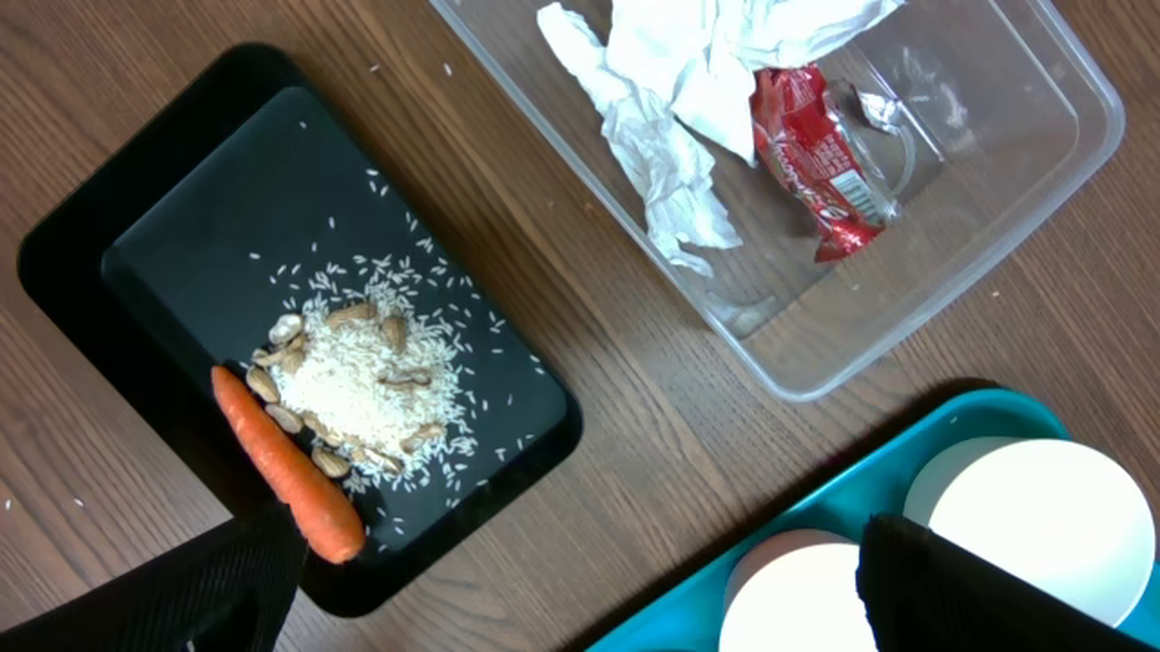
Pretend the robot grabs the red wrapper and brings it to the black tray located at (227, 183). Does the gripper carry it left or right in the frame?
left
In the photo, is the red wrapper right or left of the carrot?
right
Up or down in the image: which way must the carrot move to reach the black tray located at (227, 183)?
up
Which vertical direction in the image is the red wrapper from the carrot? Answer up or down.
up
